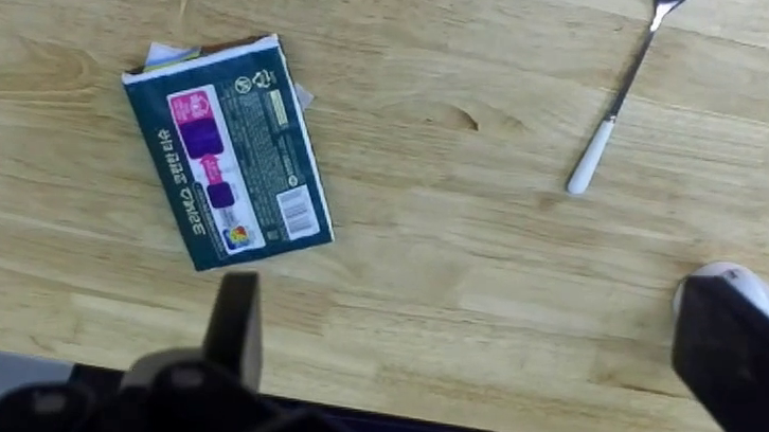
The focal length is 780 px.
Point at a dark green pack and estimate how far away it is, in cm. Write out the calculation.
Pixel: (240, 165)
Opposite edges: (153, 165), (307, 129)
Apparent size = sqrt((307 - 153)^2 + (165 - 129)^2) = 158 px
Real size ≈ 11.3 cm
Depth = focal length * real size / apparent size = 780 * 11.3 / 158 = 55.8 cm
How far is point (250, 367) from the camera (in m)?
0.137
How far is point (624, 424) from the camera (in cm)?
70.3
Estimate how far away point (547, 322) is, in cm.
65.2
